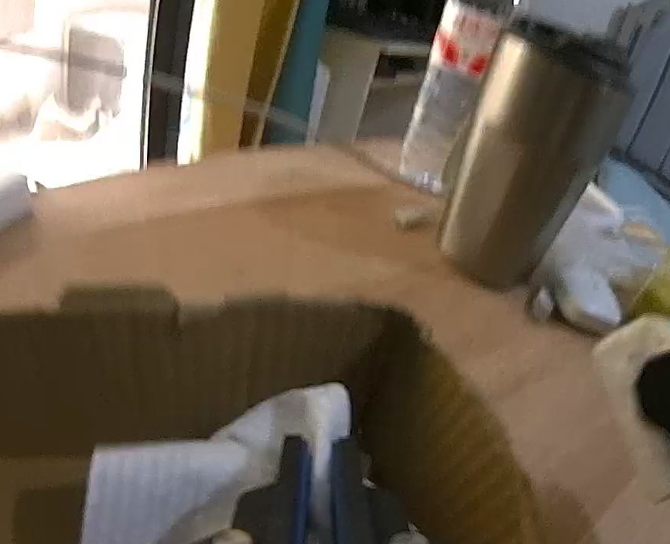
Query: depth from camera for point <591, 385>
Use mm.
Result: The depth is 247 mm.
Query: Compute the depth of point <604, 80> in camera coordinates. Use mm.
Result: The depth is 202 mm.
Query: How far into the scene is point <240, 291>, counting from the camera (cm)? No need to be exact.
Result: Its depth is about 24 cm.
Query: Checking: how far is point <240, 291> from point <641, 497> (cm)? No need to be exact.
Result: Roughly 24 cm.
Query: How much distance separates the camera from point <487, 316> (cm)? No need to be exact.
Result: It's 27 cm away.
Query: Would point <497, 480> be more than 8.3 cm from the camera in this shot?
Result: Yes
